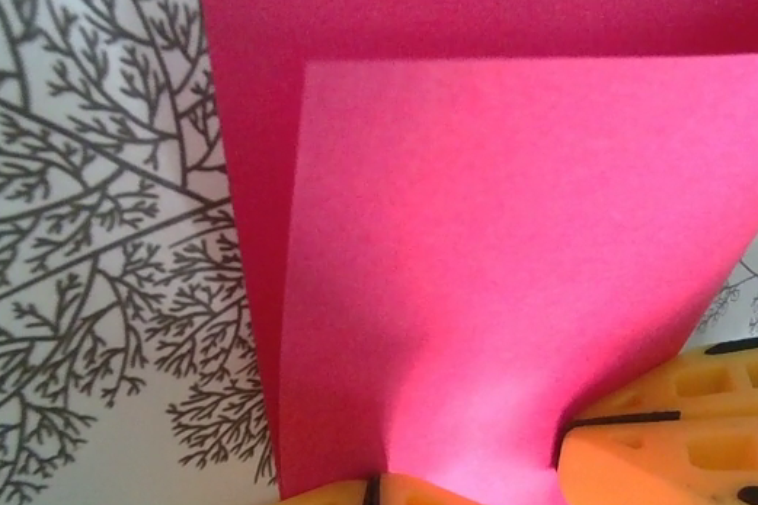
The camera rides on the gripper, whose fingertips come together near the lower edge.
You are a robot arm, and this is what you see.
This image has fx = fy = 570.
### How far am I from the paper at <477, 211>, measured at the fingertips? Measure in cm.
approx 5.0 centimeters

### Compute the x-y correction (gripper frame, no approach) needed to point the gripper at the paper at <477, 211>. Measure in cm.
1.5 centimeters to the right, 4.8 centimeters up

